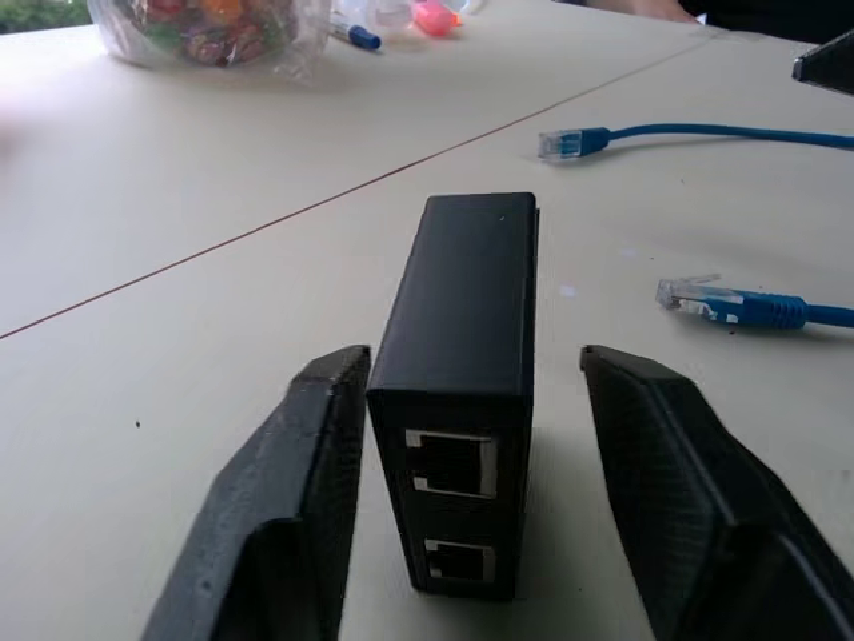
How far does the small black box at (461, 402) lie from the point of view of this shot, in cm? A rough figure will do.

8 cm.

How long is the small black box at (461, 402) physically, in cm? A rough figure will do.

Maybe 9 cm.

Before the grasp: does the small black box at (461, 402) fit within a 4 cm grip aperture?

Yes.

